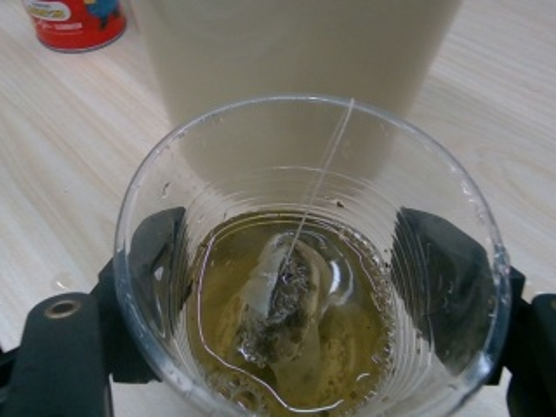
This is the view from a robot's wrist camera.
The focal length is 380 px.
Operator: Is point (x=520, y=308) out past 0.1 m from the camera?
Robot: Nope.
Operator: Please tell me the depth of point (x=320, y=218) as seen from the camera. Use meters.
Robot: 0.149 m.
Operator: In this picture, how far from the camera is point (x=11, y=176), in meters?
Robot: 0.203 m.
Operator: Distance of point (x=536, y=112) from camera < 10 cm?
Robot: Nope.
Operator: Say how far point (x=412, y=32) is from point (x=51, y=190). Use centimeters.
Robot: 18.9 cm.
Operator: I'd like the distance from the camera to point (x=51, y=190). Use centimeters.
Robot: 19.9 cm.
